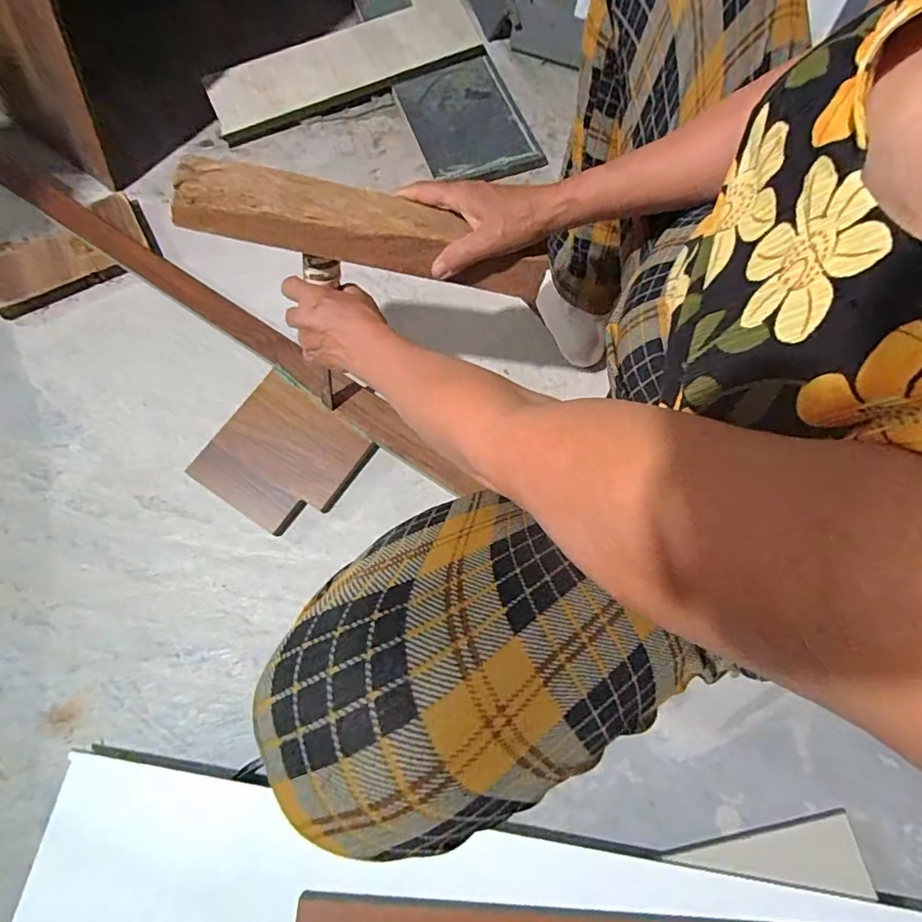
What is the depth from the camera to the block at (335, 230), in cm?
43.7
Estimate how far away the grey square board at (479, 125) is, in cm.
83.2
